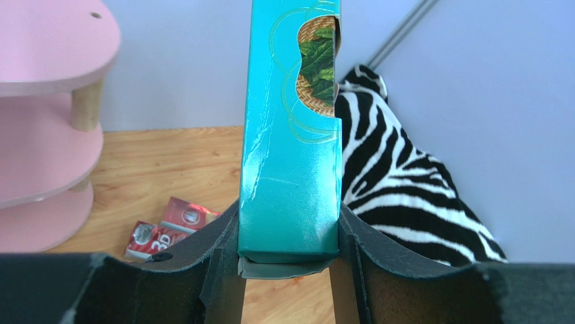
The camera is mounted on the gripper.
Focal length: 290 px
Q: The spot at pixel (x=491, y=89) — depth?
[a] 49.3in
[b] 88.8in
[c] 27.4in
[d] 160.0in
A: c
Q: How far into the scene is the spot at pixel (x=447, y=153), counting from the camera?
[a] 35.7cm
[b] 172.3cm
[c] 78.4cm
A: c
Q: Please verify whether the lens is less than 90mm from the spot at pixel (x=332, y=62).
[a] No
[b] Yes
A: a
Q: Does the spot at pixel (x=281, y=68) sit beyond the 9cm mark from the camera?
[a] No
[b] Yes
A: b
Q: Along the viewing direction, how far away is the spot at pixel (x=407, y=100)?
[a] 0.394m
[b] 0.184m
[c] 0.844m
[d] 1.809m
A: c
